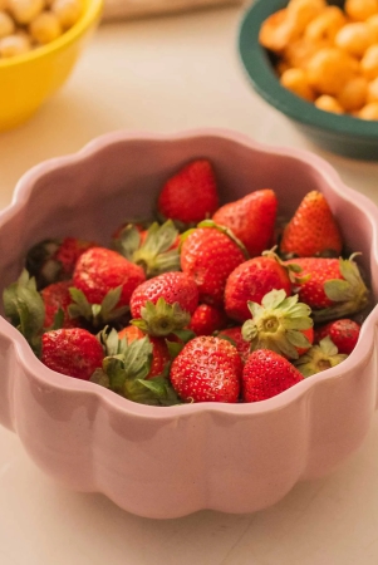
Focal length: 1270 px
> The red strawberry at (210, 261) width in cm?
3 centimeters
> At what distance from the camera does the red strawberry at (210, 261) appear in cm?
63 centimeters
